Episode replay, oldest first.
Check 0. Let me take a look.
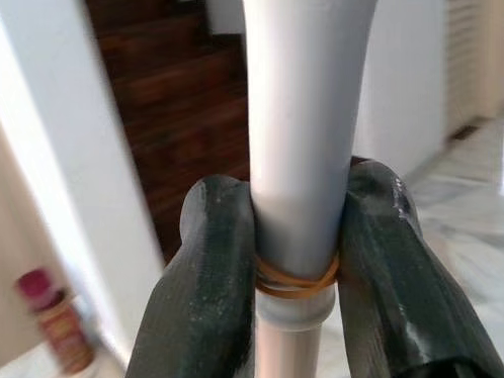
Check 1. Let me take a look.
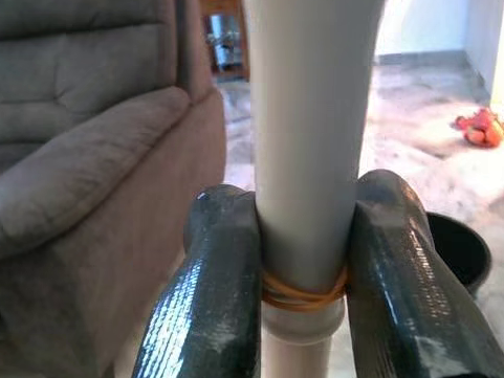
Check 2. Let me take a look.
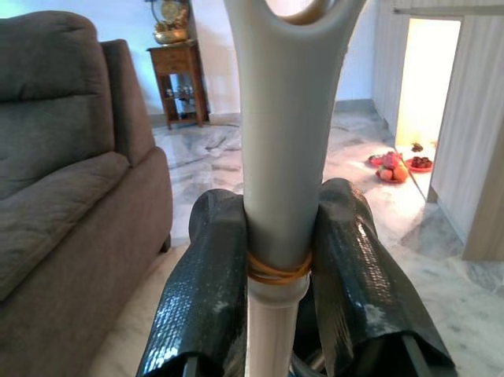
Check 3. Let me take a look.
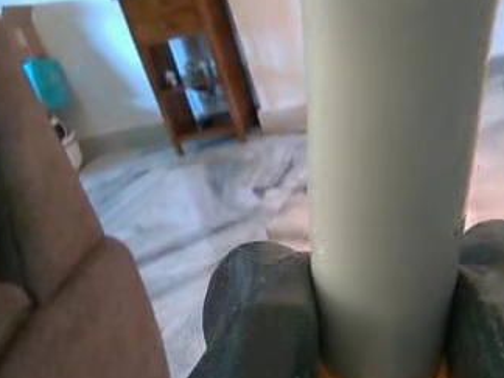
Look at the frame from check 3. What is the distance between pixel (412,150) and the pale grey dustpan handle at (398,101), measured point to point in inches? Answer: 0.2 in
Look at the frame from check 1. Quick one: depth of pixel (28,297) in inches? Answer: 33.2 in
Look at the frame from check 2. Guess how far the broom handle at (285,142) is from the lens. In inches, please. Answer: 2.7 in
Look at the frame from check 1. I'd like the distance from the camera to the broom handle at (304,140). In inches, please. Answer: 2.8 in
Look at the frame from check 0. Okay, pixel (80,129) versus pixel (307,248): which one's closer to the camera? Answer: Pixel (307,248)
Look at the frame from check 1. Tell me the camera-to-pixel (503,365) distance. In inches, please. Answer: 2.4 in
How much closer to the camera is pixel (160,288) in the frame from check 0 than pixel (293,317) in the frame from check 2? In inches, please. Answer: 1.8 in
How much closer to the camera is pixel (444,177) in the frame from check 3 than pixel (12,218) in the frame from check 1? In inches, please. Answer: 26.2 in
